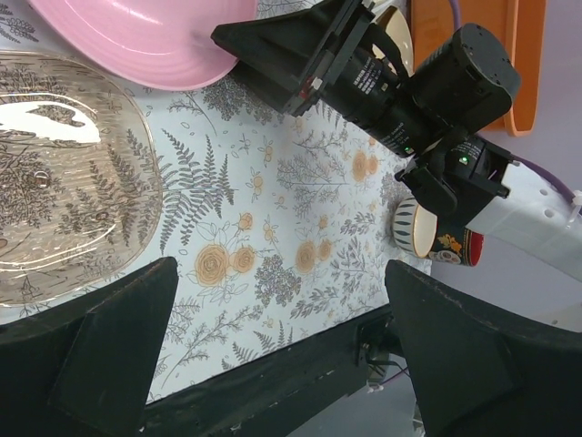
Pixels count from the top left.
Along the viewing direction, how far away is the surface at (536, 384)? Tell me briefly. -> The surface at (536, 384) is at a depth of 6.0 centimetres.
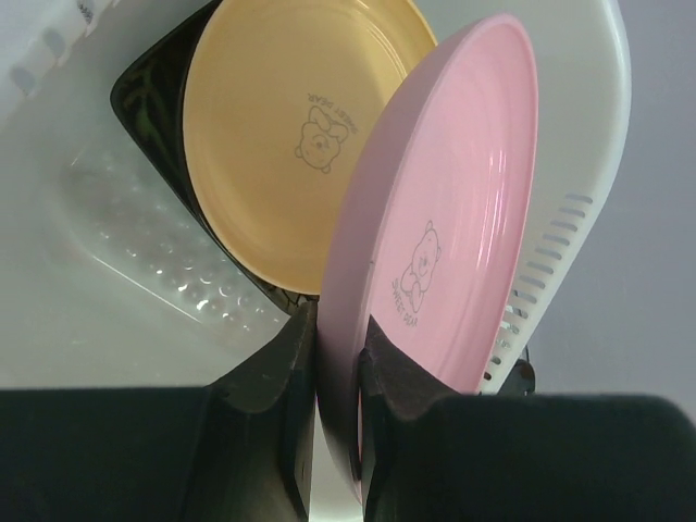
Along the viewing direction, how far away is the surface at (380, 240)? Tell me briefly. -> The surface at (380, 240) is at a depth of 10.3 centimetres.
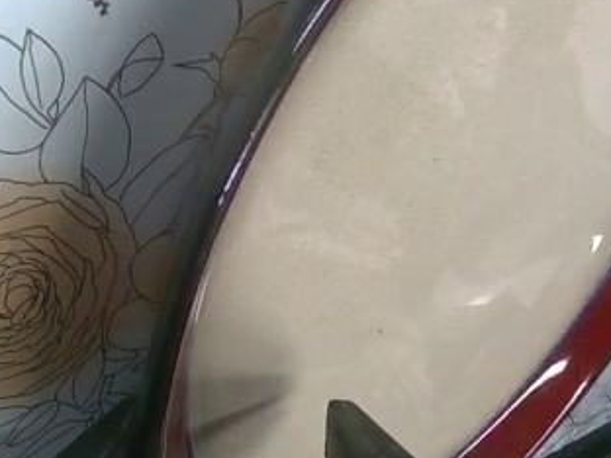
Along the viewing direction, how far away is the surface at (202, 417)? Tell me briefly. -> The surface at (202, 417) is at a depth of 14.8 centimetres.
